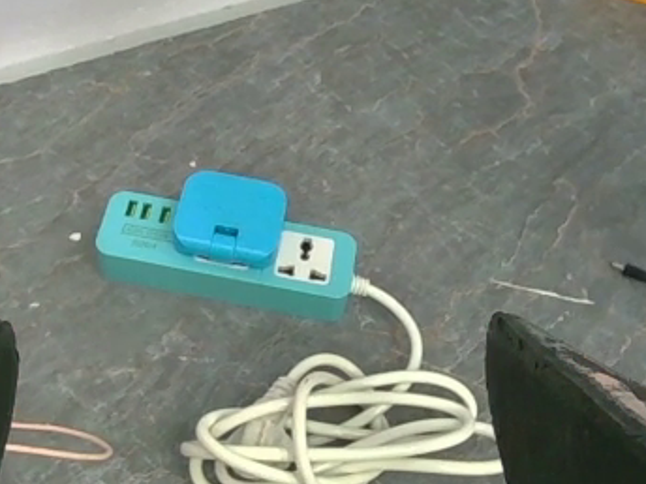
[request] Measure the blue adapter for me, longest side. Answer in a sentence.
[reply] The longest visible dimension of the blue adapter is 15.6 centimeters.
[request] Estimate the real-world distance between the teal socket strip at (297, 287) and the blue adapter at (215, 246). Answer in a sentence.
[reply] The blue adapter at (215, 246) lies at a distance from the teal socket strip at (297, 287) of about 5.6 centimeters.
[request] For a two-finger grasp, how wide is the blue adapter? Answer in a sentence.
[reply] The span of the blue adapter from edge to edge is 7.6 centimeters.
[request] From the camera, how far is the blue adapter? Answer in a sentence.
[reply] The camera sees the blue adapter at a depth of 48.2 centimeters.
